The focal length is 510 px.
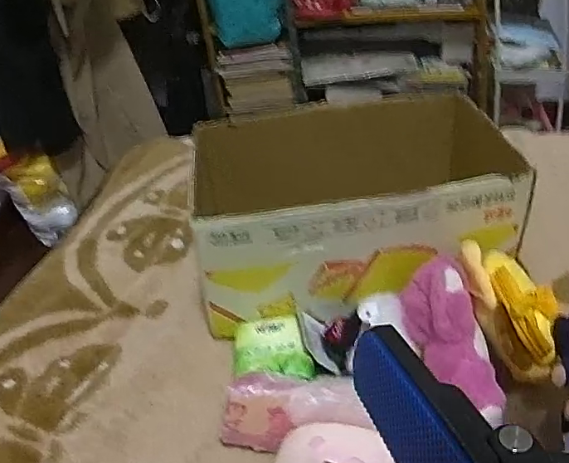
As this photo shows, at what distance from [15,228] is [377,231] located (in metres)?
1.259

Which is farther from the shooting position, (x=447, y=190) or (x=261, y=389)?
(x=447, y=190)

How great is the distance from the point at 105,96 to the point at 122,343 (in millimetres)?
909

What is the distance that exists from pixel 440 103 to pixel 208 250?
0.254 m

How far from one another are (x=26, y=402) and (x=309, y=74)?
1034 millimetres

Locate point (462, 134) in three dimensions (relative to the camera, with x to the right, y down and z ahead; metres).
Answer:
(0.164, -0.081, 0.437)

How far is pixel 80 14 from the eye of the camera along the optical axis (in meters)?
0.997

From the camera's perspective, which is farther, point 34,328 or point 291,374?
point 34,328

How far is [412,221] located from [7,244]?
1.262 m

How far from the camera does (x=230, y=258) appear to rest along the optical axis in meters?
0.332

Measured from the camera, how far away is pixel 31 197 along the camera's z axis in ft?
3.792

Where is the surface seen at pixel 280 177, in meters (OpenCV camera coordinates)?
(-0.003, -0.048, 0.462)

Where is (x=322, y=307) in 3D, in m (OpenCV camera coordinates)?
(0.029, 0.055, 0.372)

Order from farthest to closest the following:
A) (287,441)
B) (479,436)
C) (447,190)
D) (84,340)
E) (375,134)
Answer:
(375,134), (84,340), (447,190), (287,441), (479,436)

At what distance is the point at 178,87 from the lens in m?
1.269

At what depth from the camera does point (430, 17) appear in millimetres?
1082

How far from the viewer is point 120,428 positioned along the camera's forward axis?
0.319m

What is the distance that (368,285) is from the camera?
14.28 inches

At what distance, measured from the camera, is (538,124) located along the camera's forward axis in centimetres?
128.5

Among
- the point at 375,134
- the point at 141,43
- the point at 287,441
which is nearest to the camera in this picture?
the point at 287,441

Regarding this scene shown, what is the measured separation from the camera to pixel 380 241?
1.108 ft

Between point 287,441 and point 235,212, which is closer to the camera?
point 287,441

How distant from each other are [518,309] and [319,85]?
101.0 centimetres
